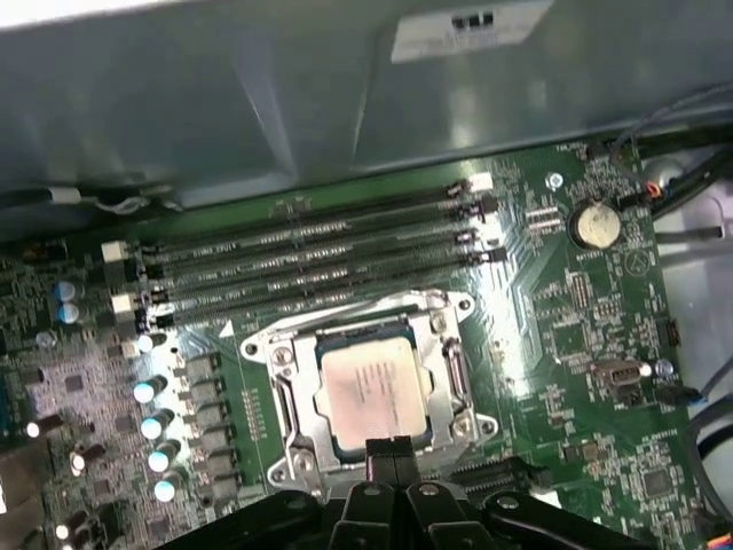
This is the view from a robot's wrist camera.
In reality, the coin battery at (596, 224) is 0.023 metres wide.
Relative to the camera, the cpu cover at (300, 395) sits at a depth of 0.190 metres.
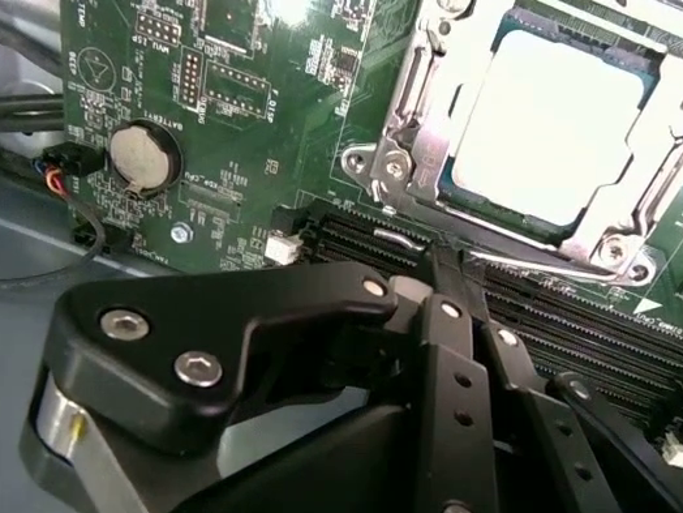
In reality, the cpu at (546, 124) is 0.044 metres wide.
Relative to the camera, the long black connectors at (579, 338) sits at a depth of 0.173 metres.
